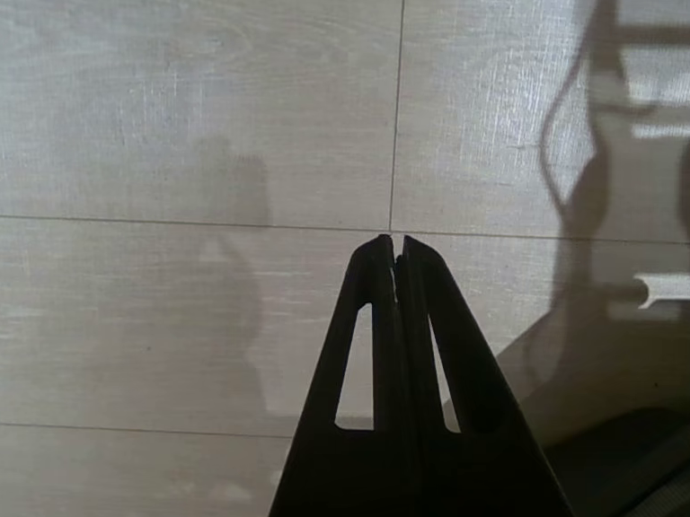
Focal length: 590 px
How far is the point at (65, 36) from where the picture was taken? Around 45.3 cm
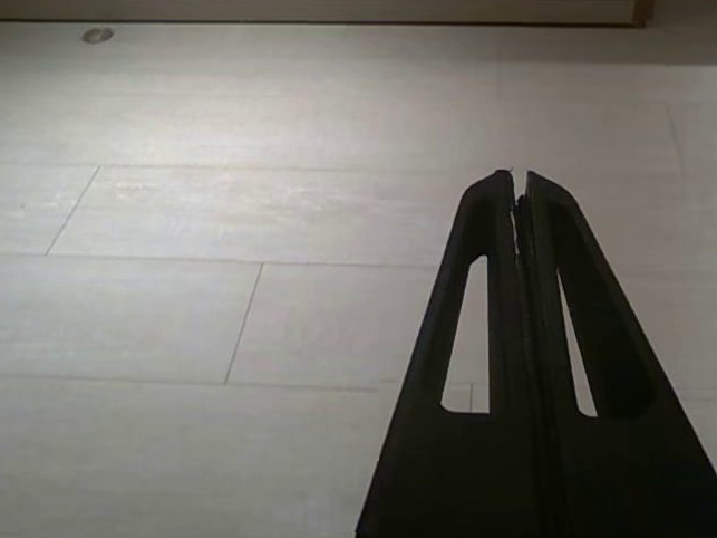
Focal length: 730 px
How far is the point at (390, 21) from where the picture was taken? Around 143.5 cm
